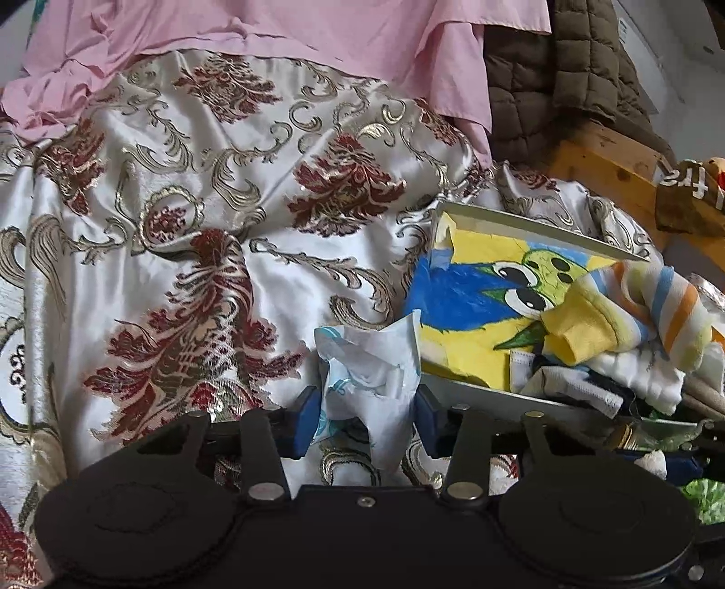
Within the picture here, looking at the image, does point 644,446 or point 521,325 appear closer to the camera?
point 644,446

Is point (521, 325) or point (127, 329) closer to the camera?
point (127, 329)

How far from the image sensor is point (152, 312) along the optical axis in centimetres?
19.4

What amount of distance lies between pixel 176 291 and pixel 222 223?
0.094 metres

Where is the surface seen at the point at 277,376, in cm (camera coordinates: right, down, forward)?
(-4.9, 3.4, 17.9)

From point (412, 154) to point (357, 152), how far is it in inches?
4.05

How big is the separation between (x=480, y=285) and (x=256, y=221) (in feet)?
0.729

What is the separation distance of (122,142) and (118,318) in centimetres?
19.9

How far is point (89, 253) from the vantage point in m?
0.199

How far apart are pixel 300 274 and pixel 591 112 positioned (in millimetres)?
632

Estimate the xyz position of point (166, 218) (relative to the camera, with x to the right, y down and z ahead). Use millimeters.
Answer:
(-170, -81, 244)

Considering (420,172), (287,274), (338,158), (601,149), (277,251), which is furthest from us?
(601,149)

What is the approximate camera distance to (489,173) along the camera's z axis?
60.8 centimetres

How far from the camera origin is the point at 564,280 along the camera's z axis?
337 millimetres

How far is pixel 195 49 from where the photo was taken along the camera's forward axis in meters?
0.379

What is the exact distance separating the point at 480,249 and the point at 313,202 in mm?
189

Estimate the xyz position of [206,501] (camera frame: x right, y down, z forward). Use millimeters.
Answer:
(-31, 36, 52)

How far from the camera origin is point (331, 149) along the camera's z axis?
1.197 ft

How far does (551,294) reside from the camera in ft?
1.038

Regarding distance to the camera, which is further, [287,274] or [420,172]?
[420,172]

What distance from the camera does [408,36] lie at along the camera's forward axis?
64.2cm

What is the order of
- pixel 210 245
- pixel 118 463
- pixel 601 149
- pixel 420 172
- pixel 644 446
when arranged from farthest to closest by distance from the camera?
pixel 601 149
pixel 420 172
pixel 210 245
pixel 644 446
pixel 118 463

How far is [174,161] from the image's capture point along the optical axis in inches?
10.90
